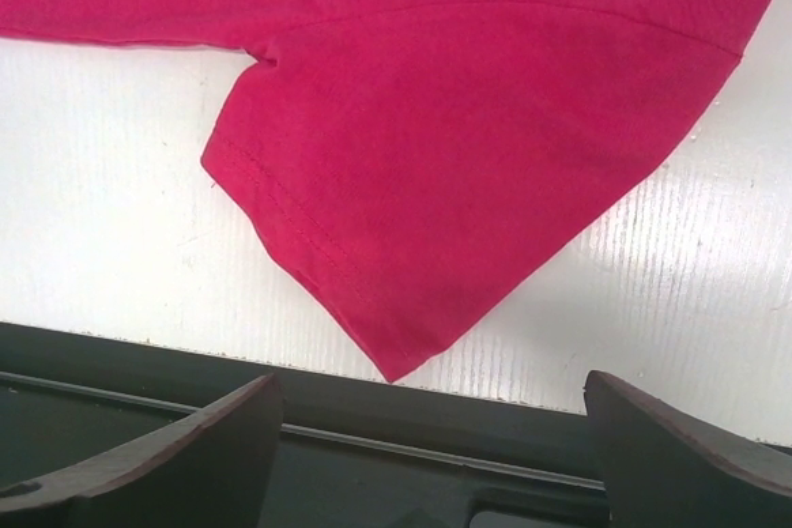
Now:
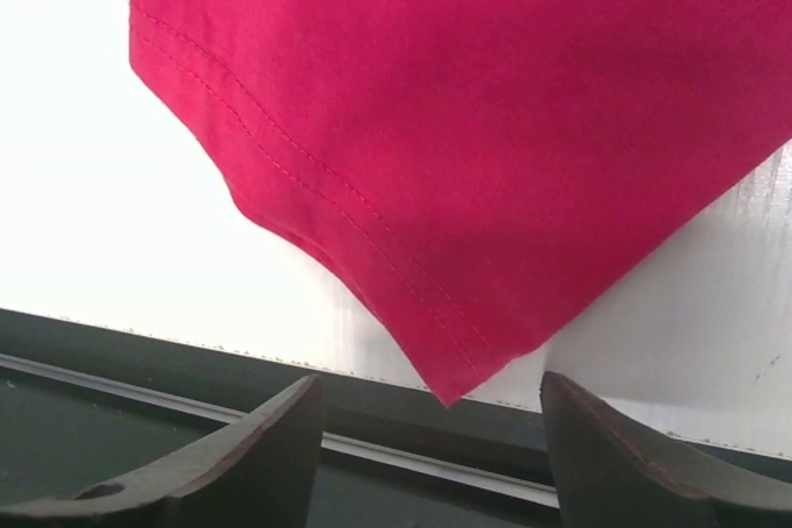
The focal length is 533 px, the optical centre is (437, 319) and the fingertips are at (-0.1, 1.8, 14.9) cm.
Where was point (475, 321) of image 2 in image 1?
[410, 331]
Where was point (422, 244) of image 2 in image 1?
[379, 284]
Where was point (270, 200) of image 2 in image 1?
[289, 251]
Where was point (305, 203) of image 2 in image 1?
[311, 255]
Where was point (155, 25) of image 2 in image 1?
[228, 144]
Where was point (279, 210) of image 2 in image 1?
[294, 257]
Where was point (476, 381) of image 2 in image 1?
[410, 369]
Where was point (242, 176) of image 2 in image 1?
[271, 238]
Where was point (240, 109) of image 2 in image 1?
[277, 197]
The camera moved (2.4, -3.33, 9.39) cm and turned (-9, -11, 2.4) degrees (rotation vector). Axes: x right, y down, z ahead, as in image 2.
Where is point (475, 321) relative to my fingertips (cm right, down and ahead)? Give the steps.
In image 1: (410, 331)
Lens distortion: small
With the camera's turn undone = (410, 331) rotated by (9, 11, -2.4) degrees = (512, 245)
Shift in y = 245 - 321 = -76 px
Pixels from centre = 245 - 319 = -74 px
Depth = (focal length · move down - pixels from centre · move ahead) / shift = (533 · (-3.33) - (-74) · 9.39) / (-76) = (-1774.89 - (-694.86)) / (-76) = -1080.03 / (-76) = 14.2 cm
Right of the camera = (x - centre x) · depth / focal length = (475 - 437) · 14.2 / 533 = 1.0 cm
Down from the camera = (y - centre y) · depth / focal length = (321 - 319) · 14.2 / 533 = 0.1 cm
Offset = (right, down, depth) - fingertips = (1.0, 0.1, 14.2) - (-0.1, 1.8, 14.9) = (1.1, -1.7, -0.7) cm
Would closing now pinch that exact spot? maybe
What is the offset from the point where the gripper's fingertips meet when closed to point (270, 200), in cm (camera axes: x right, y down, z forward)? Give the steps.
In image 1: (289, 251)
Lens distortion: small
With the camera's turn undone = (289, 251) rotated by (9, 11, -2.4) degrees = (388, 171)
Shift in x = 388 - 270 = 118 px
Pixels from centre = 388 - 437 = -49 px
Depth = (focal length · move right - pixels from centre · move ahead) / shift = (533 · 2.4 - (-49) · 9.39) / 118 = (1279.2 - (-460.11)) / 118 = 1739.31 / 118 = 14.7 cm
Right of the camera = (x - centre x) · depth / focal length = (270 - 437) · 14.7 / 533 = -4.6 cm
Down from the camera = (y - centre y) · depth / focal length = (200 - 319) · 14.7 / 533 = -3.3 cm
Offset = (right, down, depth) - fingertips = (-4.6, -3.3, 14.7) - (-0.1, 1.8, 14.9) = (-4.5, -5.1, -0.2) cm
Would closing now pinch that exact spot? no
